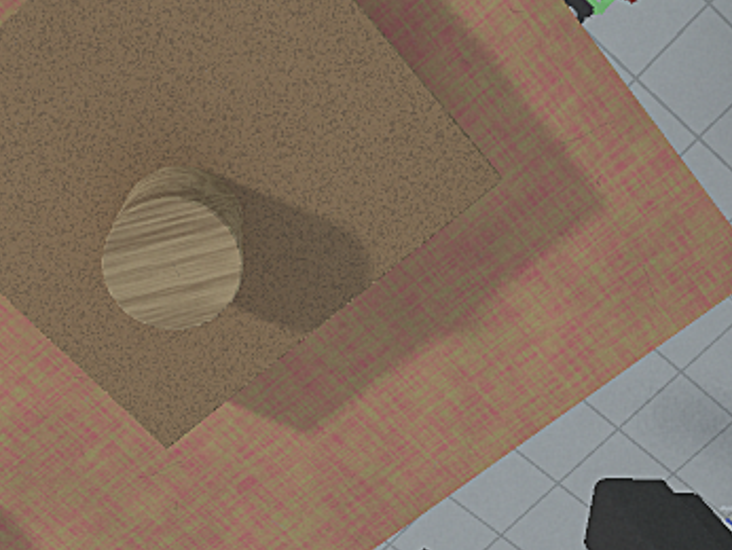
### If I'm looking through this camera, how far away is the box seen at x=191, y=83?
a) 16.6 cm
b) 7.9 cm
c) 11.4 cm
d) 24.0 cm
d) 24.0 cm

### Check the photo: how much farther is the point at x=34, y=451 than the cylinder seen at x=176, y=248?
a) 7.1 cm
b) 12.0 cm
b) 12.0 cm

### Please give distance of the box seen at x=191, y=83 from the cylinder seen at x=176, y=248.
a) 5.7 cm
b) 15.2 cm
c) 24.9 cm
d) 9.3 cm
a) 5.7 cm

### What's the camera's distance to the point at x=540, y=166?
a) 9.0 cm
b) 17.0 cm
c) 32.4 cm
c) 32.4 cm

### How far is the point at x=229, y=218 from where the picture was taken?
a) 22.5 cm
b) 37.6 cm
a) 22.5 cm

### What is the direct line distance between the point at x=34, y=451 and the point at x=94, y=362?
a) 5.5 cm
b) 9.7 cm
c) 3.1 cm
b) 9.7 cm

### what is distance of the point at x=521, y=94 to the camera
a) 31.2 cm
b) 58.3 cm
a) 31.2 cm

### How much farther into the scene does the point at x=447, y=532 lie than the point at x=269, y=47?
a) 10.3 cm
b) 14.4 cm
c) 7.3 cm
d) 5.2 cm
b) 14.4 cm

